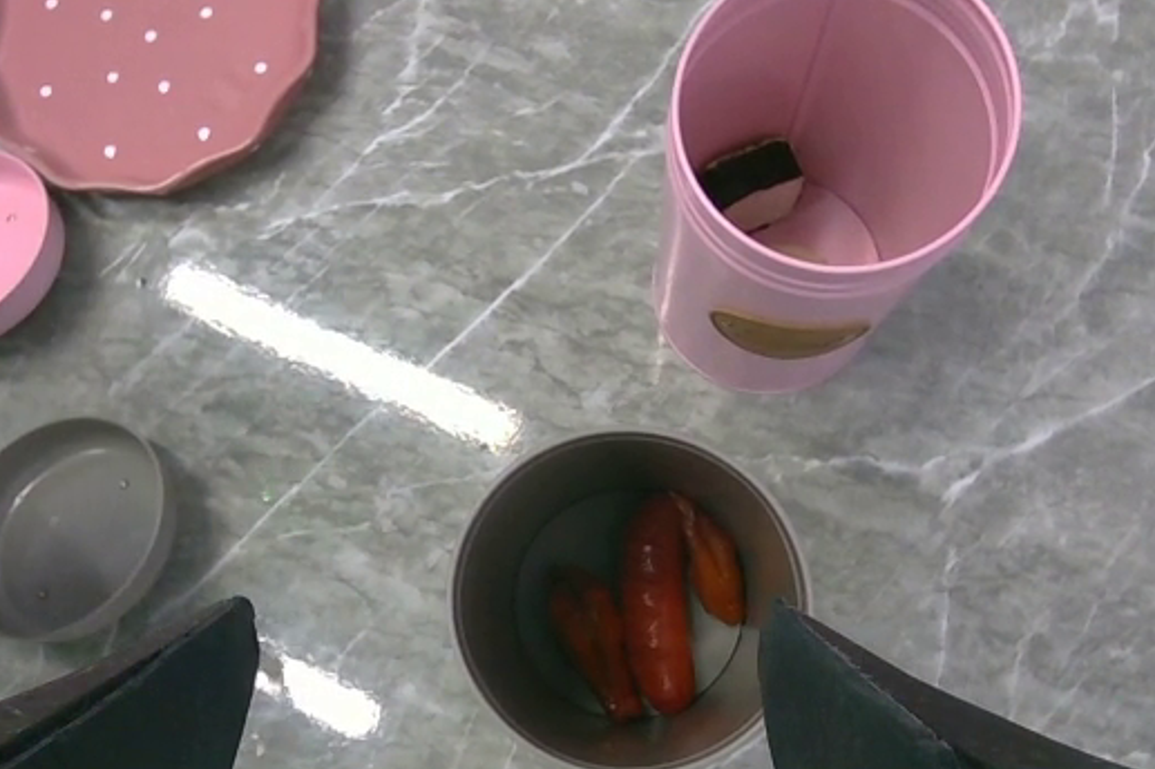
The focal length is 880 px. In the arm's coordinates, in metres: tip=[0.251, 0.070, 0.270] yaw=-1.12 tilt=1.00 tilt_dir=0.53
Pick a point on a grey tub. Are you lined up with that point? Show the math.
Grey tub: pixel (465, 606)
Spot straight below the gripper: (593, 619)
Offset right in the image: about -0.031 m
Offset up in the image: about 0.004 m
Image right, in the arm's axes = (cos(yaw), sin(yaw)) = (cos(-1.12), sin(-1.12)) = (0.436, -0.900)
Image up, in the arm's axes = (-sin(yaw), cos(yaw)) = (0.900, 0.436)
Move = offset right * image right + offset up * image up = -0.031 * (0.436, -0.900) + 0.004 * (0.900, 0.436) = (-0.010, 0.030) m
New position = tip + move = (0.251, 0.070) + (-0.010, 0.030) = (0.241, 0.100) m
Length of the move = sqrt((-0.010)^2 + 0.030^2) = 0.032 m
Lined up (within 0.02 m)? 0.032 >= 0.02, so no
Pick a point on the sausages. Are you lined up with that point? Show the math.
Sausages: pixel (655, 606)
Spot straight below the gripper: (593, 619)
Offset right in the image: about 0.026 m
Offset up in the image: about 0.005 m
Image right, in the arm's axes = (cos(yaw), sin(yaw)) = (cos(-1.12), sin(-1.12)) = (0.436, -0.900)
Image up, in the arm's axes = (-sin(yaw), cos(yaw)) = (0.900, 0.436)
Move = offset right * image right + offset up * image up = 0.026 * (0.436, -0.900) + 0.005 * (0.900, 0.436) = (0.016, -0.021) m
New position = tip + move = (0.251, 0.070) + (0.016, -0.021) = (0.267, 0.049) m
Length of the move = sqrt(0.016^2 + (-0.021)^2) = 0.026 m
Lined up (within 0.02 m)? 0.026 >= 0.02, so no
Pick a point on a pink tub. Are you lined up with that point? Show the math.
Pink tub: pixel (829, 296)
Spot straight below the gripper: (593, 619)
Offset right in the image: about 0.081 m
Offset up in the image: about 0.102 m
Image right, in the arm's axes = (cos(yaw), sin(yaw)) = (cos(-1.12), sin(-1.12)) = (0.436, -0.900)
Image up, in the arm's axes = (-sin(yaw), cos(yaw)) = (0.900, 0.436)
Move = offset right * image right + offset up * image up = 0.081 * (0.436, -0.900) + 0.102 * (0.900, 0.436) = (0.127, -0.028) m
New position = tip + move = (0.251, 0.070) + (0.127, -0.028) = (0.378, 0.042) m
Length of the move = sqrt(0.127^2 + (-0.028)^2) = 0.130 m
Lined up (within 0.02 m)? 0.130 >= 0.02, so no
